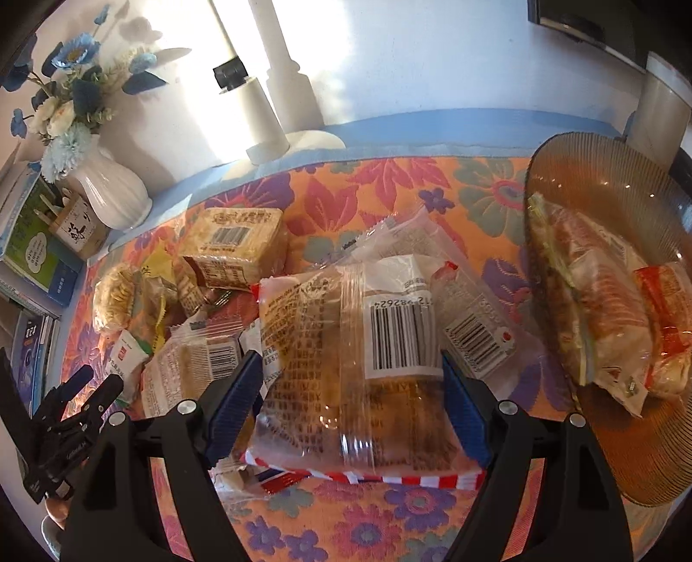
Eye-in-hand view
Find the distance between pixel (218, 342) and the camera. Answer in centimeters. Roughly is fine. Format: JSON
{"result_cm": 13}
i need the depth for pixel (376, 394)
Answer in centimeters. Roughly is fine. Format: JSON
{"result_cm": 8}
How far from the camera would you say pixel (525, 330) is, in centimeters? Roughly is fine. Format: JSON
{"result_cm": 14}
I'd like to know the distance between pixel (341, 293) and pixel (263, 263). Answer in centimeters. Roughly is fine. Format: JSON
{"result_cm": 8}
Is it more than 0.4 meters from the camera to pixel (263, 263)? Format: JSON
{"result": false}
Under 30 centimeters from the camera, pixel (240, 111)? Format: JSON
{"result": true}
